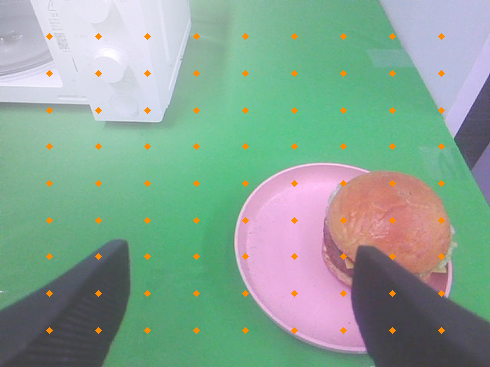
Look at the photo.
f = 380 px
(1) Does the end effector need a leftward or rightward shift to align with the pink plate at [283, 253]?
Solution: Right.
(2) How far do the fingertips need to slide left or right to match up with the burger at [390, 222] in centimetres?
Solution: Right by 12.2 cm.
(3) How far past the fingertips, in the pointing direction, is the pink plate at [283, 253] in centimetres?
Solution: 23.6 cm.
